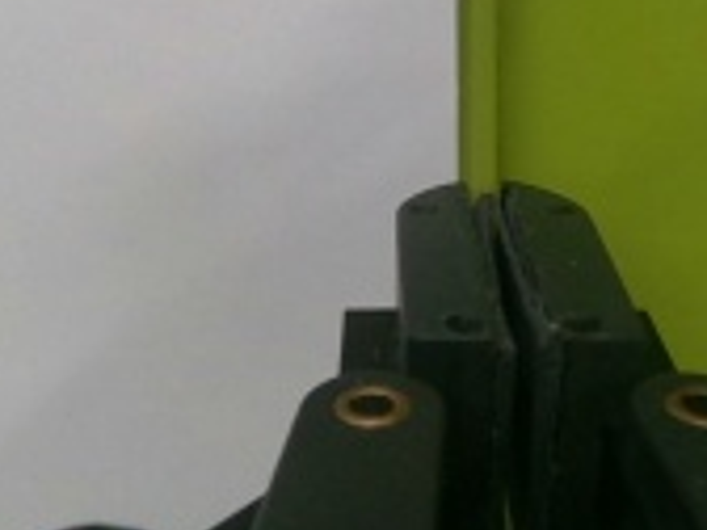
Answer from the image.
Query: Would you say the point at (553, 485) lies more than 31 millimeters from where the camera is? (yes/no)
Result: yes
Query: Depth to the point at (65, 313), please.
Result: 248 millimeters
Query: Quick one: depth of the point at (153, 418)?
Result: 230 millimeters
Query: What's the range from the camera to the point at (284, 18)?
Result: 285 millimeters
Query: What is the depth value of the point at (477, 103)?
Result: 97 millimeters
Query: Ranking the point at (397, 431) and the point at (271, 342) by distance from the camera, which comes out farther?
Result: the point at (271, 342)
